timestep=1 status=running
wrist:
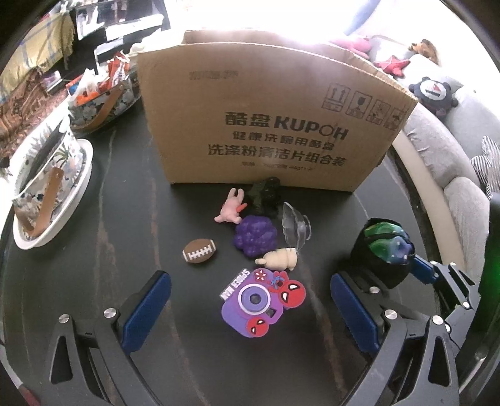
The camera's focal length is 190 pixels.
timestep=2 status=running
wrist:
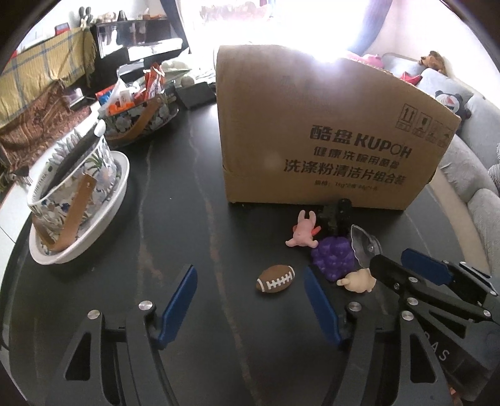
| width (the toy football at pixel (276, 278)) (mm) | 28 |
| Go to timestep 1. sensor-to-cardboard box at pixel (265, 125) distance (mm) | 142 |
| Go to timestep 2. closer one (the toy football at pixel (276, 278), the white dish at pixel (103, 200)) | toy football |
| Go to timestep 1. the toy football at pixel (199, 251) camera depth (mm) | 157 |
